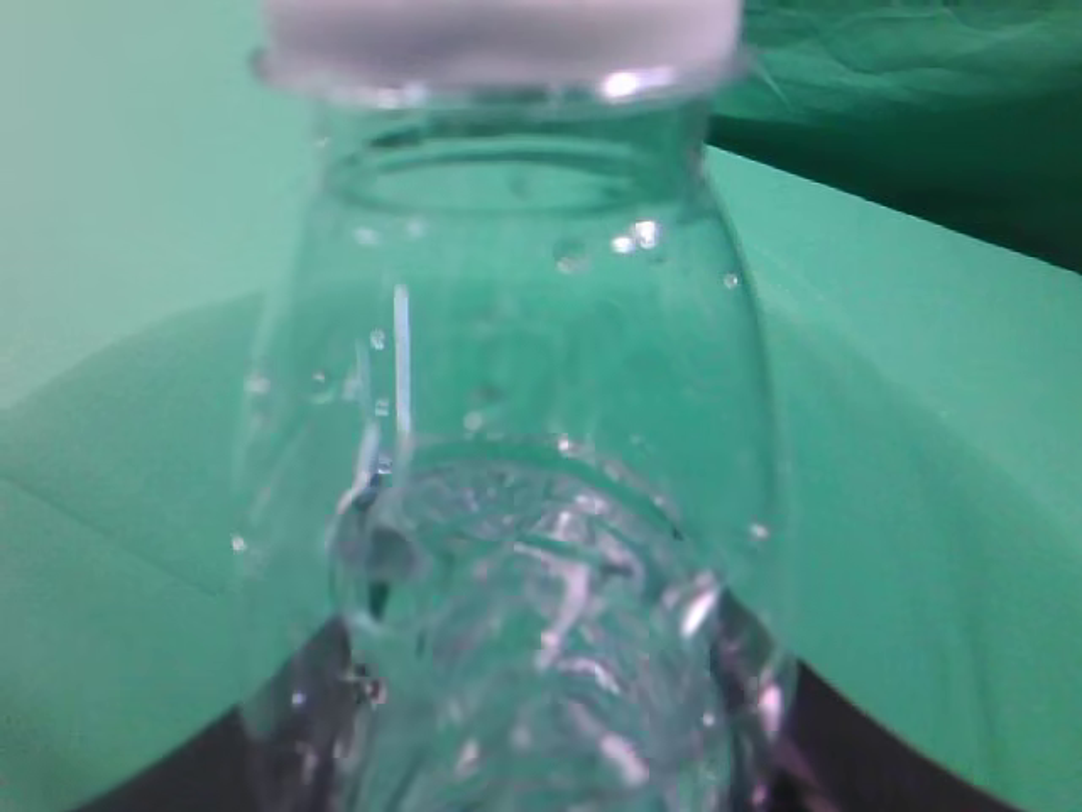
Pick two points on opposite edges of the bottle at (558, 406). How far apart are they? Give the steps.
True size ≈ 19.3 cm
Opposite edges: (245, 406), (771, 406)
Size in the image = 771 - 245 = 526 px
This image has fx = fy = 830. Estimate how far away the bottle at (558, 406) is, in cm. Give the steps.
Depth = focal length * true size / size in the image = 830 * 19.3 / 526 = 30.5 cm
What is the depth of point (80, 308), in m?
0.308
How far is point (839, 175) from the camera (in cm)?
47.5
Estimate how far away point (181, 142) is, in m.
0.395
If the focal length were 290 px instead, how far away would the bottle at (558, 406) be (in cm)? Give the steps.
Depth = focal length * true size / size in the image = 290 * 19.3 / 526 = 10.6 cm
